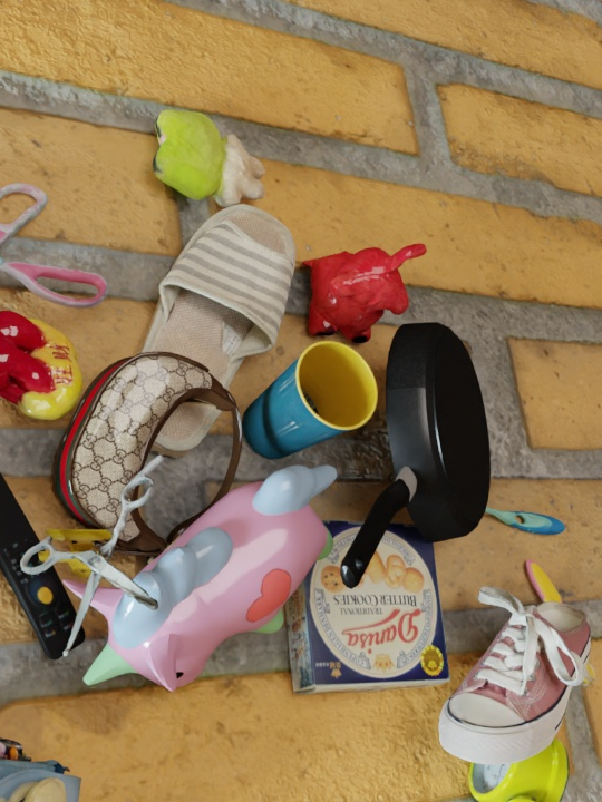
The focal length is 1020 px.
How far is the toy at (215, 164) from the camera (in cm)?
97.6
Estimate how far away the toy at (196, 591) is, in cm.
77.3
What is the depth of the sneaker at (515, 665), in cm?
90.5
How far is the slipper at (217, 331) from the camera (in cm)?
91.4
